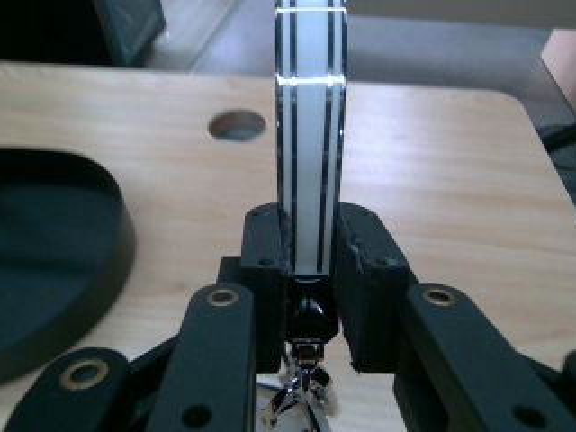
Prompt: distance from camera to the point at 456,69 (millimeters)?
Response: About 1712 mm from the camera.

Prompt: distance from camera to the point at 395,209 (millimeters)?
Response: About 265 mm from the camera.

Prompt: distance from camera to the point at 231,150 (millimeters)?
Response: About 306 mm from the camera.

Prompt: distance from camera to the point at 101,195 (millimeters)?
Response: About 259 mm from the camera.

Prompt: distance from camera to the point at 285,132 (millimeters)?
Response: About 87 mm from the camera.

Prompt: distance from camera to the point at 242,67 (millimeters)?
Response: About 1812 mm from the camera.

